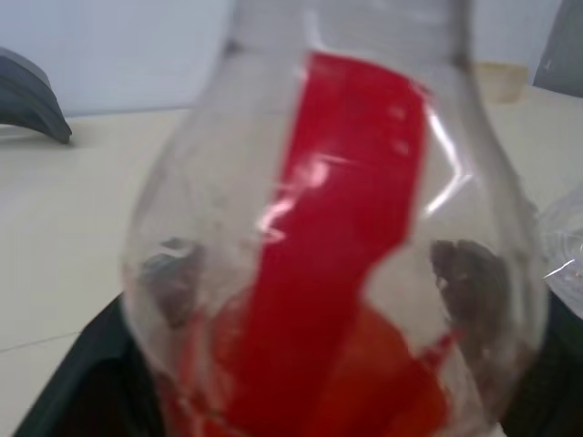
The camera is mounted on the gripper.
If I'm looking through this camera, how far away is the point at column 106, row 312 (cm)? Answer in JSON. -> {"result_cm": 7.0}
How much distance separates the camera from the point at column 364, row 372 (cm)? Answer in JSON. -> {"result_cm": 7.9}
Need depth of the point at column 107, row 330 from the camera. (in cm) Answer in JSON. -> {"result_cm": 6.7}
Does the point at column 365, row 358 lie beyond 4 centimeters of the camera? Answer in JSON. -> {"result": true}
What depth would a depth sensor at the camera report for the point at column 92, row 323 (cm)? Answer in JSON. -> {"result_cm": 6.8}
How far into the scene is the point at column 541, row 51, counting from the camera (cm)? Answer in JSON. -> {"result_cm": 76.6}
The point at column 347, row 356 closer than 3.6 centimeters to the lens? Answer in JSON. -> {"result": false}
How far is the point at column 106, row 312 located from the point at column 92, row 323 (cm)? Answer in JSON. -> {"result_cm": 0.3}
